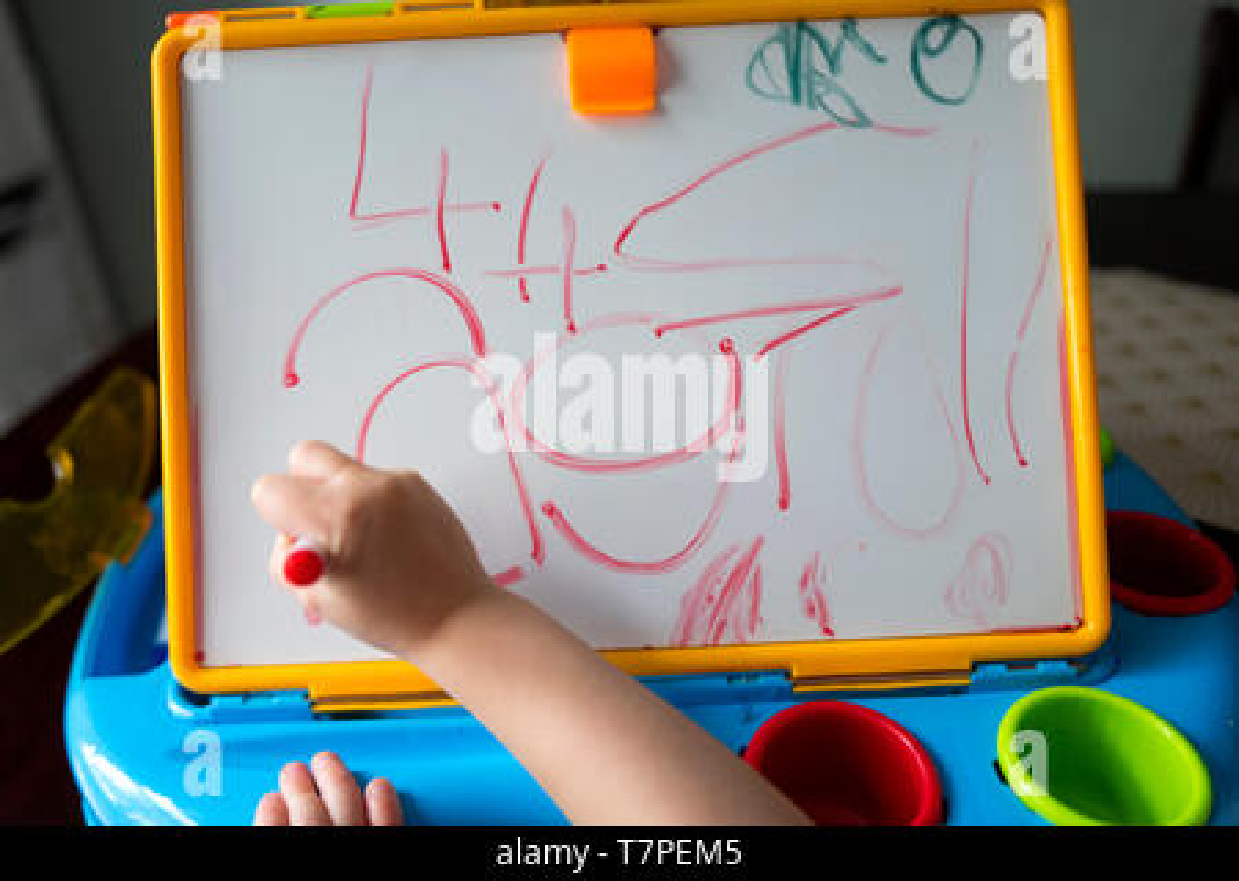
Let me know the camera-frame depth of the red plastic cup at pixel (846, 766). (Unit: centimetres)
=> 49.3 centimetres.
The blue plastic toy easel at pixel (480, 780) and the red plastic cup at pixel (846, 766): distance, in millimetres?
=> 147 millimetres.
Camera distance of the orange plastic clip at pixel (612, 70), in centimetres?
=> 47.4 centimetres.
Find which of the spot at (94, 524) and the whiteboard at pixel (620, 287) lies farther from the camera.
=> The spot at (94, 524).
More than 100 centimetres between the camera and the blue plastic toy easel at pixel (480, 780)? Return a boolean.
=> False
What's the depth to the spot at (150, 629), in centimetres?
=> 57.8 centimetres.
